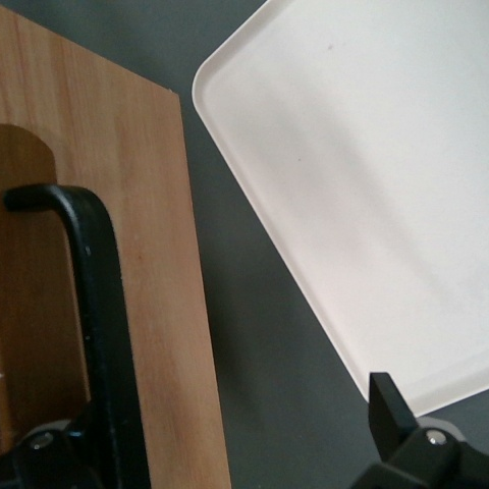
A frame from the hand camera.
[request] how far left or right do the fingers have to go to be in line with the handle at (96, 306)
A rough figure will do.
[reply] Lining my fingers up with the handle at (96, 306) takes a sideways move of 43 millimetres to the left.
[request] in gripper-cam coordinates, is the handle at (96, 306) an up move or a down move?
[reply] Judging by the wrist camera, the tool tip reaches alignment with the handle at (96, 306) by moving up.
